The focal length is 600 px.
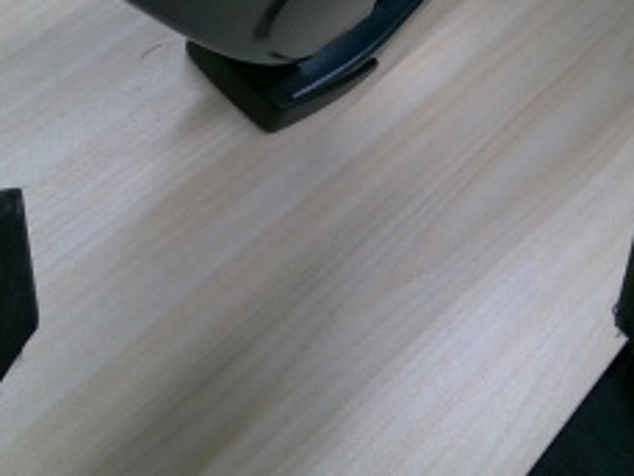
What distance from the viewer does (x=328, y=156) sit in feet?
0.663

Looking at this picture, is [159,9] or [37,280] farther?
[37,280]

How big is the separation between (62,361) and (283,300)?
6.5 cm

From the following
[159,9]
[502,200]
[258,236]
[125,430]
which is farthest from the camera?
[502,200]

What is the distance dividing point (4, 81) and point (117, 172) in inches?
1.87

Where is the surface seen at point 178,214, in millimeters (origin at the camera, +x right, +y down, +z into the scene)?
(-43, -7, 183)

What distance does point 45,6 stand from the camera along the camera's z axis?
194mm

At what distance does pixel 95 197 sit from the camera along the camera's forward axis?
0.587ft

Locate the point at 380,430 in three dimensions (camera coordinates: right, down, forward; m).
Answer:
(0.018, 0.056, 0.178)

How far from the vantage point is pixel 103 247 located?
0.573 ft

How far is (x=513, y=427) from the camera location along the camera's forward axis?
7.43 inches

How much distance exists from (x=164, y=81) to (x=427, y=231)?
0.331 feet

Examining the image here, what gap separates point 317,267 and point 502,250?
65 millimetres

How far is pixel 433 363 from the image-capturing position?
189mm

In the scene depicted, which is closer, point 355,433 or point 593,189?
point 355,433

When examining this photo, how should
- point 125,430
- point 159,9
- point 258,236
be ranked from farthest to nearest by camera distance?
point 258,236 > point 125,430 > point 159,9

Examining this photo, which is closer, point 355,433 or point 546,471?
point 355,433

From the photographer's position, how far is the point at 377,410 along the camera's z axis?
0.180m

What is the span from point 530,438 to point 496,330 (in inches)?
1.31

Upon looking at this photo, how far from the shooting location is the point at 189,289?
177 mm

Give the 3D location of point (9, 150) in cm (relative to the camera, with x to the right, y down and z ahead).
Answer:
(-9.4, -2.7, 17.7)

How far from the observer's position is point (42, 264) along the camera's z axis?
0.169 m
